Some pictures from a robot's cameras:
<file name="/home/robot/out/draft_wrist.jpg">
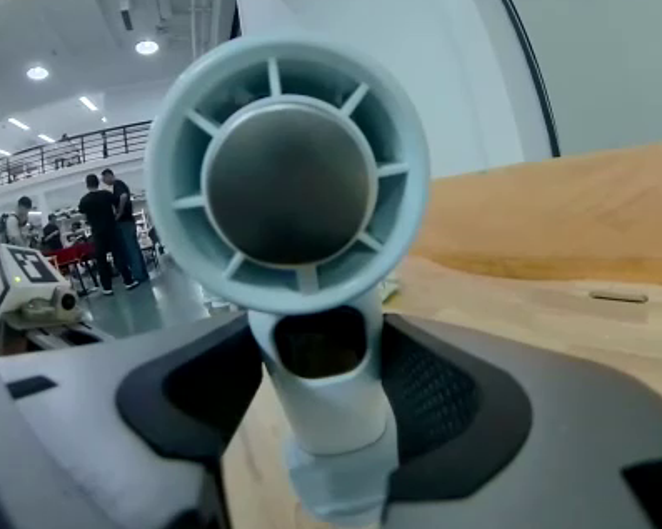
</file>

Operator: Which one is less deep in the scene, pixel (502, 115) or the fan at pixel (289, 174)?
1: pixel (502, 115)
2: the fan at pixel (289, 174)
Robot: 2
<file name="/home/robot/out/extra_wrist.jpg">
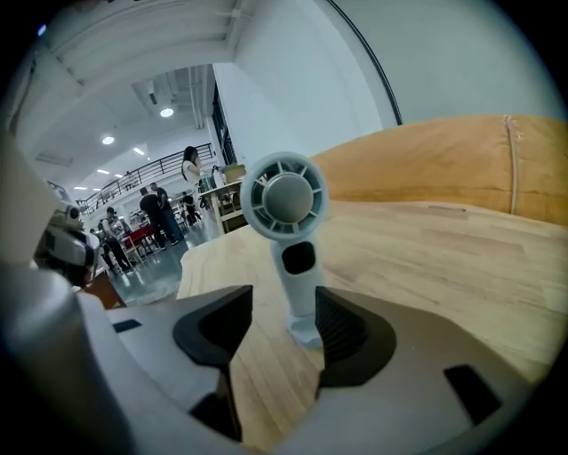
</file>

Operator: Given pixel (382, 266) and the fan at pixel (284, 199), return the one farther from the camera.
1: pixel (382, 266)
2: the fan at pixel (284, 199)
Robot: 1
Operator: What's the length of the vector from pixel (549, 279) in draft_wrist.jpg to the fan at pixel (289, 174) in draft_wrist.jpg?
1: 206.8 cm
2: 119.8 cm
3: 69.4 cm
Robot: 3
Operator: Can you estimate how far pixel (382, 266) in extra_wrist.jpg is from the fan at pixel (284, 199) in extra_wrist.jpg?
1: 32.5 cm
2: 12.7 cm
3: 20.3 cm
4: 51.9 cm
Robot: 3
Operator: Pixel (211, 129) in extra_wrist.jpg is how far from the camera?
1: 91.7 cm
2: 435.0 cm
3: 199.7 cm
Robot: 2
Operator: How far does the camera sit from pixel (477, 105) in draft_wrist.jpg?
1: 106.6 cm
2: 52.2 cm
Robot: 2
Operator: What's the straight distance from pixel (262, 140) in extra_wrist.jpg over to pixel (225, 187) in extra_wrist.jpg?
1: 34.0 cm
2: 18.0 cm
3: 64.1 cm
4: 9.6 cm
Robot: 3
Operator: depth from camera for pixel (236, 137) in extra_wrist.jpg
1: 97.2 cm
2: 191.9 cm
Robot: 2
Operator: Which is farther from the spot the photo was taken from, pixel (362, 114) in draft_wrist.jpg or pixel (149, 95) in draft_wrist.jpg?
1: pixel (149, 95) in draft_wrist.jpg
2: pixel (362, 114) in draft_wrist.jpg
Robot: 1
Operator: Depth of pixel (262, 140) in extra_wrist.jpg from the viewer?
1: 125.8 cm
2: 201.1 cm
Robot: 1
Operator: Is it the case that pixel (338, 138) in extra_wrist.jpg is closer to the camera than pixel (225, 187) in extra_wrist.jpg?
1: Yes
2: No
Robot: 1
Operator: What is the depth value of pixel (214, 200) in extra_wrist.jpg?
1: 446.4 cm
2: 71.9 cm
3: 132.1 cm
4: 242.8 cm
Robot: 3
